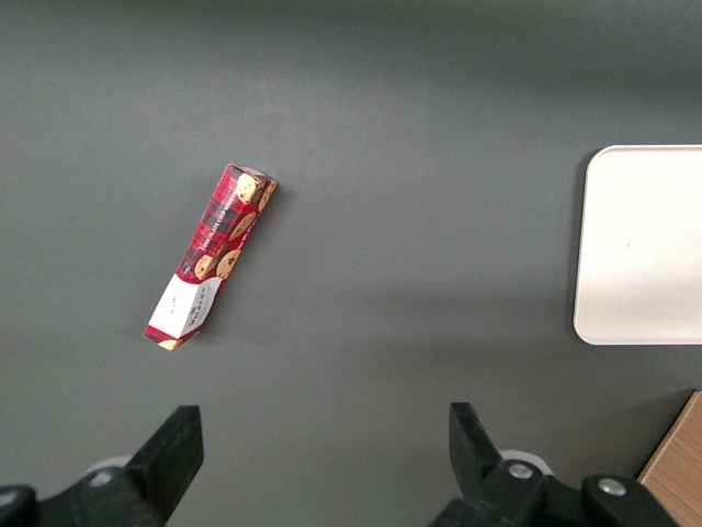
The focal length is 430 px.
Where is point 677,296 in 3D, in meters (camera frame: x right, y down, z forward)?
(0.436, 0.037, 0.570)

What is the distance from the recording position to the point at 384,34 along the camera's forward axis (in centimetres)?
50.0

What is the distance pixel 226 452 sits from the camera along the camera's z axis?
60.4cm

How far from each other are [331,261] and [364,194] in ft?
0.312

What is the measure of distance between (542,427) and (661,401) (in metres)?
0.172

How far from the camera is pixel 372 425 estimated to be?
1.957 ft

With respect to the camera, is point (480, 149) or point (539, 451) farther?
point (539, 451)

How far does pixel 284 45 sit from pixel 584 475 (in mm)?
727

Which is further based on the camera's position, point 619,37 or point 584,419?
point 584,419

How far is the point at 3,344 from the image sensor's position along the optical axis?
50.1 cm

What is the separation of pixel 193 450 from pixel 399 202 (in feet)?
1.453

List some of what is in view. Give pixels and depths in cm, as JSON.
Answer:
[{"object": "red cookie box", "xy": [212, 254], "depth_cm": 47.3}]

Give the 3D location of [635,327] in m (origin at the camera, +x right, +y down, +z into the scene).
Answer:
(0.383, 0.079, 0.575)

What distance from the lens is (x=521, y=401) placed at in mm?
595

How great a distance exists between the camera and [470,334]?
573mm

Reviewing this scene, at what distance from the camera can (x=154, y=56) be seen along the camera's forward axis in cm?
49.8

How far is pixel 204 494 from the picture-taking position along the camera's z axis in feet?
2.037
